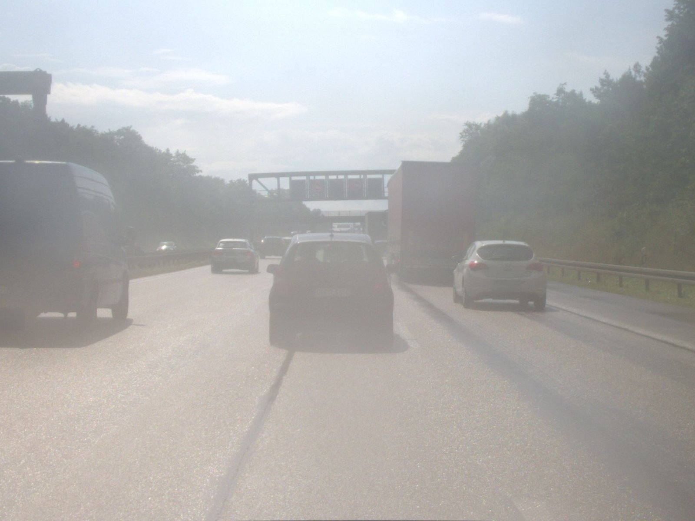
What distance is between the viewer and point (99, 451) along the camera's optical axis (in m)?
10.5

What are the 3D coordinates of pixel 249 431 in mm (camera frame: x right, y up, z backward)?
(-769, -1344, -11746)

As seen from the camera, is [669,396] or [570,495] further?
[669,396]

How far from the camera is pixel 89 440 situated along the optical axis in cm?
1113

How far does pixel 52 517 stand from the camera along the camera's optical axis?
8184mm

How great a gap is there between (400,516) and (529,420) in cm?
445

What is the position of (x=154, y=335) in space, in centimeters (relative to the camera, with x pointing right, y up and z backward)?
(-293, -114, -2257)

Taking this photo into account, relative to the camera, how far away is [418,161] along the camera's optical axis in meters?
50.2

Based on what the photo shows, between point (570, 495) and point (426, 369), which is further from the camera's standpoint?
point (426, 369)

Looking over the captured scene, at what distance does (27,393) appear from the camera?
14.3m

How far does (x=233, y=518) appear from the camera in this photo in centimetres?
811

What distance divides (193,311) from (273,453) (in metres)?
19.0

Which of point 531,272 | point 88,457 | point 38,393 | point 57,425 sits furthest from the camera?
point 531,272

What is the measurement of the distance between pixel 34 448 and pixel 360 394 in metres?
4.43

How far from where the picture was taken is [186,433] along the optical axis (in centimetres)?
1167

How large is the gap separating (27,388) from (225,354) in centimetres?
458

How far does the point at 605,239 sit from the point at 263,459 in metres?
62.7

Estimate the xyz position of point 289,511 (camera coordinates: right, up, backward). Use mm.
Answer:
(-320, -1384, -8265)

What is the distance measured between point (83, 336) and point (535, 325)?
7.96 m

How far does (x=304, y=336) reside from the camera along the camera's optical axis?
20137 mm

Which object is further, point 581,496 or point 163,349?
point 163,349

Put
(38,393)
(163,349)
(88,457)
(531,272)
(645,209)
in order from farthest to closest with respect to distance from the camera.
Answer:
(645,209) → (531,272) → (163,349) → (38,393) → (88,457)

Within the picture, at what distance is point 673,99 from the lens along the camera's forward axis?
7106 centimetres
